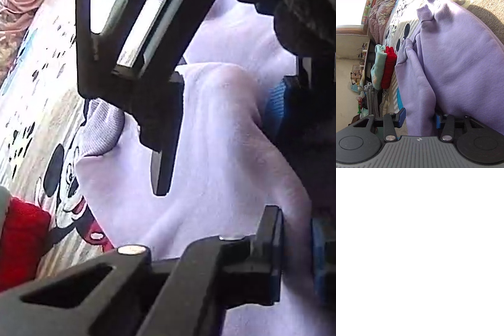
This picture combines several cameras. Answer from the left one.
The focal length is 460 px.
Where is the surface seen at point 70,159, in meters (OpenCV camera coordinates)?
(-0.110, -0.008, 0.505)

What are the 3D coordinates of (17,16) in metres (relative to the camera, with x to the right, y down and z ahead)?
(-0.481, -0.434, 1.304)

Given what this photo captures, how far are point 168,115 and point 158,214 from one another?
89 millimetres

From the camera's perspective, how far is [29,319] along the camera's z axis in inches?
2.91

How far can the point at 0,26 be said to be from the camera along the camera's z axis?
1.315m

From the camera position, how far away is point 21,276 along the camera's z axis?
1.566ft

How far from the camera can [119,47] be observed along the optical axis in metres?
0.152

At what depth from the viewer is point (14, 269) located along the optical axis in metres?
0.475

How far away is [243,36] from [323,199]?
11.0 centimetres

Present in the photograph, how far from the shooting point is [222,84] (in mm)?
209

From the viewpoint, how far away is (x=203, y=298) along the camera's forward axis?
0.264 ft

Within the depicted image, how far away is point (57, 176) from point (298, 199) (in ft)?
1.342

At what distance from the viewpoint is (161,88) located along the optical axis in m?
0.159

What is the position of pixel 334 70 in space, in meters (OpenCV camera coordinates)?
(0.063, -0.037, 0.165)

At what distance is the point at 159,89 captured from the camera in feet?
0.521

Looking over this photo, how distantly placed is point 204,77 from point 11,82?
3.361 feet
